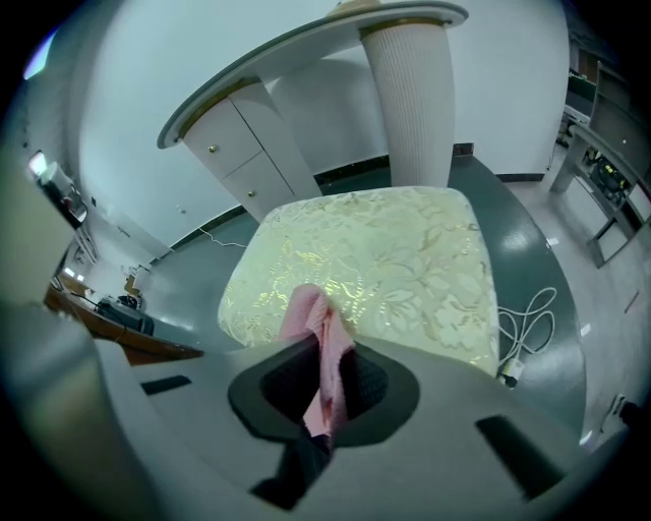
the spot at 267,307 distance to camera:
6.4 inches.
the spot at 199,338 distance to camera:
32.3 inches.
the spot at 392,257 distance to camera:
5.6 inches.
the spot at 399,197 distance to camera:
7.1 inches.
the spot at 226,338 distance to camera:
29.2 inches.
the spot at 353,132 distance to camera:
30.8 inches.
